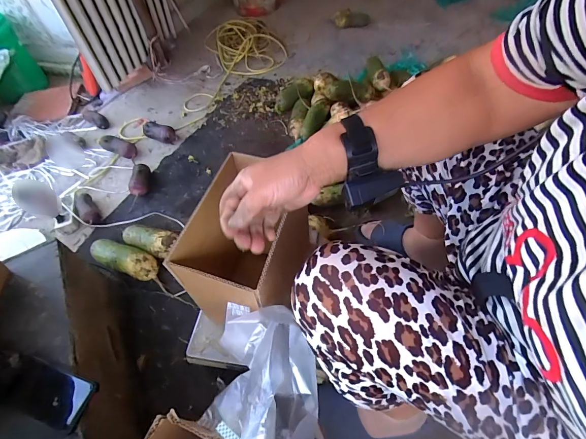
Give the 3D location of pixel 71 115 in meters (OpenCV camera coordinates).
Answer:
(-0.881, -0.416, 1.299)

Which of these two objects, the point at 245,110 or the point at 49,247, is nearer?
the point at 49,247

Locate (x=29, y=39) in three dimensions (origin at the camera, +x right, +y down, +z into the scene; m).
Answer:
(-1.152, -0.788, 1.426)

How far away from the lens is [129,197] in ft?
3.42

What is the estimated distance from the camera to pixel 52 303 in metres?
0.65

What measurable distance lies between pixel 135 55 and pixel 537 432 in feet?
5.18

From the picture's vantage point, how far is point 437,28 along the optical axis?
134.1 centimetres

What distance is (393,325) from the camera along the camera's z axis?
0.32m

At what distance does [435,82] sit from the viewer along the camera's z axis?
1.144 feet

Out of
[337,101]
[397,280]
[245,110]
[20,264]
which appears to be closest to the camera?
[397,280]

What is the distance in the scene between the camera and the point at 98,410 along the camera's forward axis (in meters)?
0.61

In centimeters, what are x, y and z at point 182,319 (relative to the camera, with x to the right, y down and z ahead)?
(-27.6, 25.0, 81.4)

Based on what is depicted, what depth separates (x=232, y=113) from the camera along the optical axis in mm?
1199

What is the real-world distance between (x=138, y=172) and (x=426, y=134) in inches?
36.24

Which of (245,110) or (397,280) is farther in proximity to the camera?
(245,110)

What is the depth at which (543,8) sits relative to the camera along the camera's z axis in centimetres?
26.9

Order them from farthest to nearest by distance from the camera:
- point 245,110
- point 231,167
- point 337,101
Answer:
point 245,110
point 337,101
point 231,167

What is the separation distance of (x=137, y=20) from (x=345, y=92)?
0.92 meters

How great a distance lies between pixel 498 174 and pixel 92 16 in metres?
1.40

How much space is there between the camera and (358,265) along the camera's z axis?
1.112 ft

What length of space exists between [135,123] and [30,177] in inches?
15.56

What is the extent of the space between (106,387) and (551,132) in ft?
2.57
